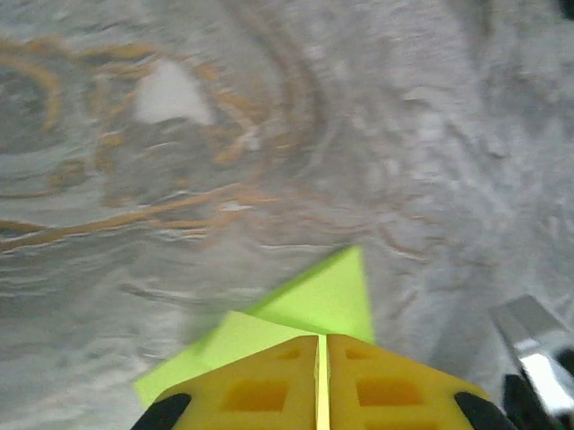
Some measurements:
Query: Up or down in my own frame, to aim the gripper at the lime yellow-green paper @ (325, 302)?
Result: down
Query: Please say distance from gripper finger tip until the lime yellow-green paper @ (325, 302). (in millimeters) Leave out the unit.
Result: 64
